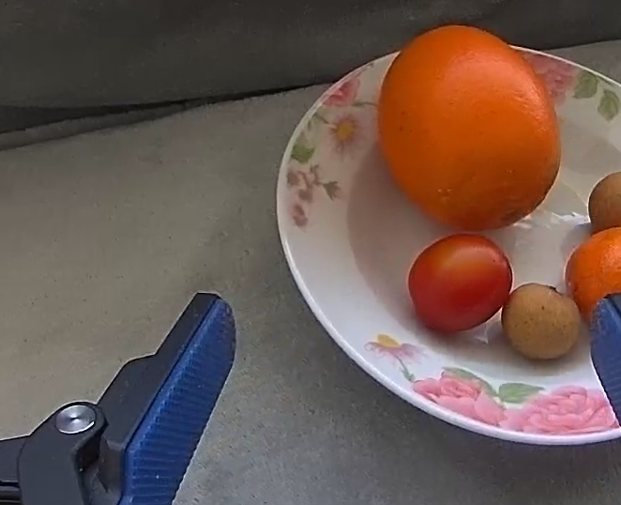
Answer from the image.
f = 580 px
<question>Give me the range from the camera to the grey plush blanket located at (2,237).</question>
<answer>21.3 cm.</answer>
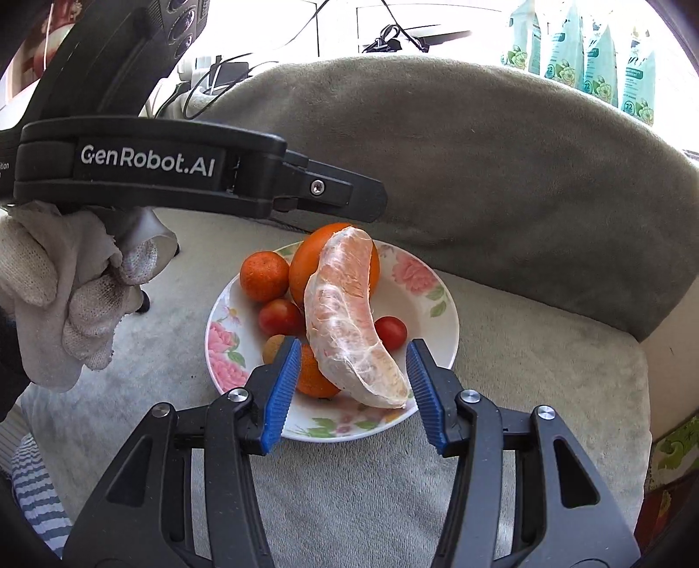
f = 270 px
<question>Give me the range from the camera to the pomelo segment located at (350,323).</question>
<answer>13.8 cm.</answer>
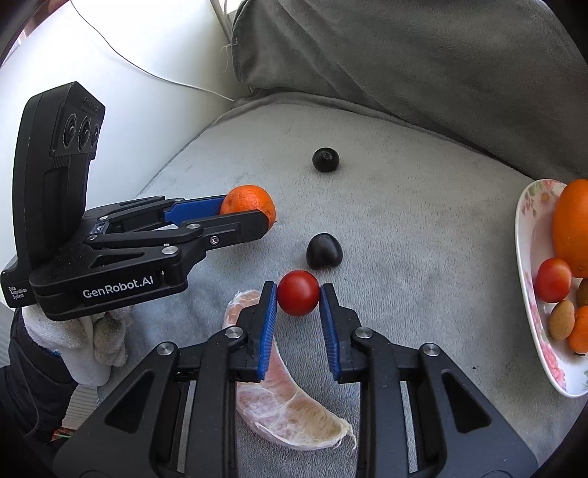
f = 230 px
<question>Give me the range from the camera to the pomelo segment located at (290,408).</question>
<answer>9.1 cm.</answer>
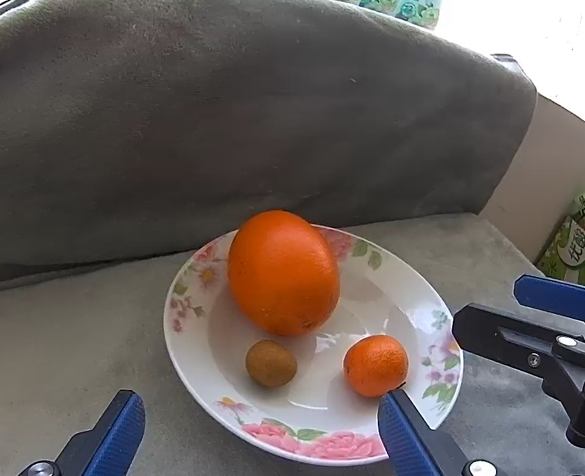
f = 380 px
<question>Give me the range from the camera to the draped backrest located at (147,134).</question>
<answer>20.5 cm.</answer>
